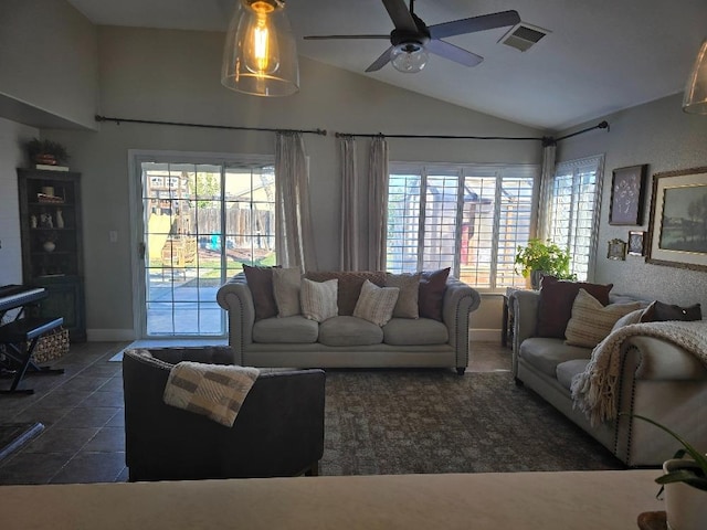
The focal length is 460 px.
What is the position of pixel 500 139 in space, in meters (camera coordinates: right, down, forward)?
(1.69, -1.44, 5.32)

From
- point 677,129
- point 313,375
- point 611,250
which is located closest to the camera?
point 313,375

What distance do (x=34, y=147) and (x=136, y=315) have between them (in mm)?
1963

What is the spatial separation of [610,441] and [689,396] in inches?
19.8

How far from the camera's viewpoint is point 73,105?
4.33 meters

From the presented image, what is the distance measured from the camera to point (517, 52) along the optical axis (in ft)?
11.8

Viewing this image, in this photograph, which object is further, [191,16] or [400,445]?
[191,16]

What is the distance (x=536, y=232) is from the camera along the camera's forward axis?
5426 millimetres

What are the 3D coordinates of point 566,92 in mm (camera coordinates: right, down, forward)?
(1872, -1522, 4082)

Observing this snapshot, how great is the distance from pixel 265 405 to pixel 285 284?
2346 millimetres

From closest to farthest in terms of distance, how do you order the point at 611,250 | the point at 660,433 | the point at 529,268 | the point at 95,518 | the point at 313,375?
the point at 95,518 < the point at 313,375 < the point at 660,433 < the point at 611,250 < the point at 529,268

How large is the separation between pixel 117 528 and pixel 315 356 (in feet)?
11.4

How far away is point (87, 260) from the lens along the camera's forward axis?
5039 mm

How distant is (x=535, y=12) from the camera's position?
2.94 meters

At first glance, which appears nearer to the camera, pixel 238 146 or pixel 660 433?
pixel 660 433

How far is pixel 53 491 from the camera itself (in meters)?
0.86

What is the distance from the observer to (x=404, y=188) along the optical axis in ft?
17.5

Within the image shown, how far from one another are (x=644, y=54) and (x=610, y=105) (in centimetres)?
106

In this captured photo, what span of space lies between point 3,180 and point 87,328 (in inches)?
69.1

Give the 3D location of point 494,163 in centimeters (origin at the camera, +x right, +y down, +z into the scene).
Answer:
(163, -117, 537)

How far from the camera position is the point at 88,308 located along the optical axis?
5.12m

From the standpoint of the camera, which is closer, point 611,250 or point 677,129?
point 677,129

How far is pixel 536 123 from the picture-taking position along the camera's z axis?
5.16 m
